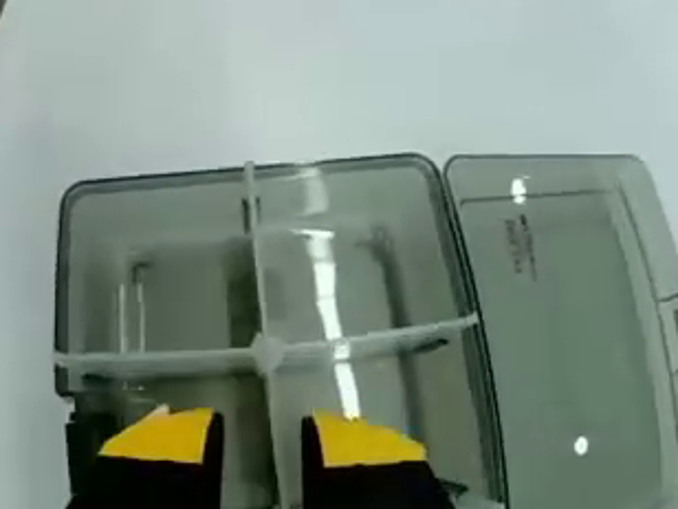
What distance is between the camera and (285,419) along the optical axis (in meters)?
0.151

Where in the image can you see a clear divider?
(256, 265)

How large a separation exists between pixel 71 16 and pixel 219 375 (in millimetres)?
200

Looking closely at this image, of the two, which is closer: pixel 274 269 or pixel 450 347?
pixel 450 347

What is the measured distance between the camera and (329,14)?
21.6 centimetres

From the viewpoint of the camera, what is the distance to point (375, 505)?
0.073 m

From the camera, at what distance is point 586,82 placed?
9.15 inches

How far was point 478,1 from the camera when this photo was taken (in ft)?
0.788

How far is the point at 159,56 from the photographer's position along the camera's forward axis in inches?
7.57

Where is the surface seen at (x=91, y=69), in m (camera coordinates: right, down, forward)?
(-0.116, -0.087, 0.185)

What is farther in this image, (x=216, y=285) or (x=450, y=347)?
(x=216, y=285)

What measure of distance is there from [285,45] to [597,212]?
160 millimetres

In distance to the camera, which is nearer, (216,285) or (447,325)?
(447,325)

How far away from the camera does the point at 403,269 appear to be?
16.8 centimetres

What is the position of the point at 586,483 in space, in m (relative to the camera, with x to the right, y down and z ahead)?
(0.090, 0.082, 0.134)

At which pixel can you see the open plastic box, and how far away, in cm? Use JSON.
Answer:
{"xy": [155, 274], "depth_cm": 15.9}

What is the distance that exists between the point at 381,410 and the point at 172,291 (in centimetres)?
8.5

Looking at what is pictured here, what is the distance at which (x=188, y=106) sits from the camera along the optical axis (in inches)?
7.30

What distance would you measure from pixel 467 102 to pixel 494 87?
2.2 cm
